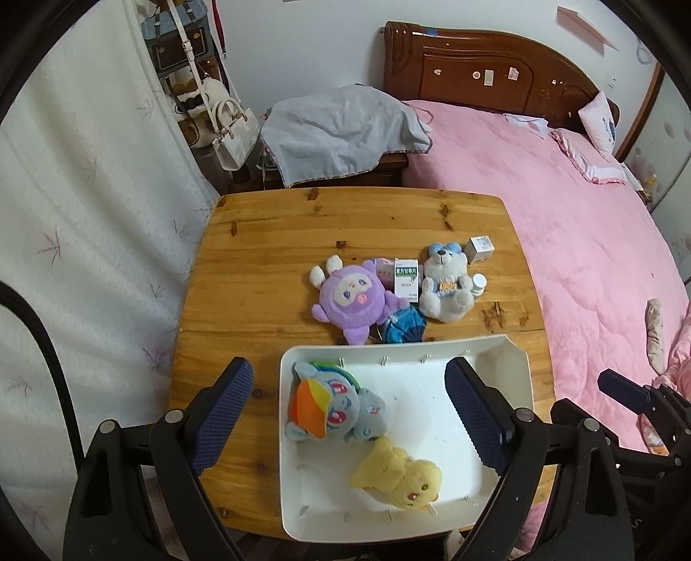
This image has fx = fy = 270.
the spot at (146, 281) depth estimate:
49.2 cm
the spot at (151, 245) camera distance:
45.1 cm
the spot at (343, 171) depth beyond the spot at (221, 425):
73.1 cm
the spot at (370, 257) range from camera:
44.8 cm
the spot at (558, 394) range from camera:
43.0 cm
